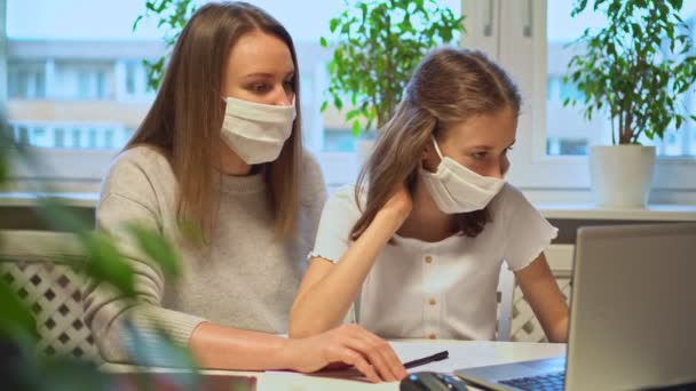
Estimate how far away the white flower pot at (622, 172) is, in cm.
231.8
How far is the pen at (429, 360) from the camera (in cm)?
129.3
